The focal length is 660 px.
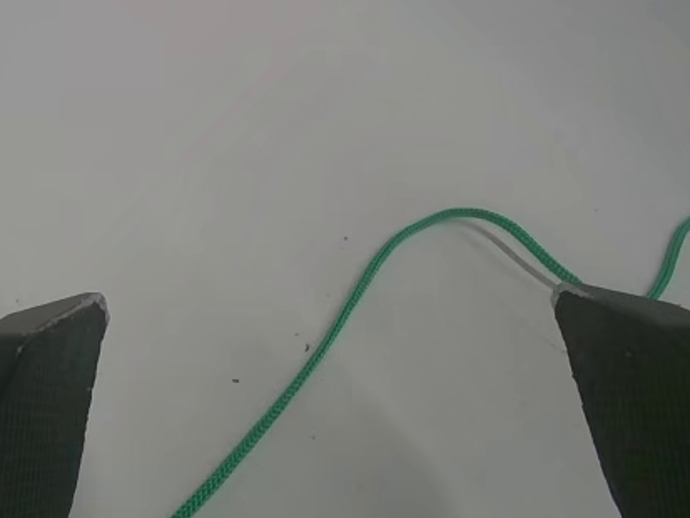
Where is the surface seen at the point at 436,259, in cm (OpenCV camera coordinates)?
(2.5, 0.0, 18.9)

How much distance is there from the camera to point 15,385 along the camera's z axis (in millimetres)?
65

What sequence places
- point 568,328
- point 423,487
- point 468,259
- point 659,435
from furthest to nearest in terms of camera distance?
point 468,259
point 423,487
point 568,328
point 659,435

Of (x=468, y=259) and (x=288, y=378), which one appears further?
(x=468, y=259)

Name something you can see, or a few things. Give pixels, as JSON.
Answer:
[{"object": "cord", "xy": [289, 395]}]

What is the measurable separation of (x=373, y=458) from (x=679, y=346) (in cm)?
8.1

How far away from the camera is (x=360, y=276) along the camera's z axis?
7.08 inches

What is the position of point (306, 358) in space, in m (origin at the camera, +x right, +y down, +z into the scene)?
(-0.010, 0.024, 0.159)

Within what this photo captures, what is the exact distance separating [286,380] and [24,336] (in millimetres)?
90

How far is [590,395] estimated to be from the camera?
96 millimetres

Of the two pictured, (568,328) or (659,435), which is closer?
(659,435)

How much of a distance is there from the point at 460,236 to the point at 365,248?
3.0 centimetres

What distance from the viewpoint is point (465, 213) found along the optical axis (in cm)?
20.0

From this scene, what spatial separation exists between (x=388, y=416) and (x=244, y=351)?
3.7 centimetres

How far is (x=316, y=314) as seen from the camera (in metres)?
0.169

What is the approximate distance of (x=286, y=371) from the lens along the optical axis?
0.512 feet

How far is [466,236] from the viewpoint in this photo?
0.649 ft

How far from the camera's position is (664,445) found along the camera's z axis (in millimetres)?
78
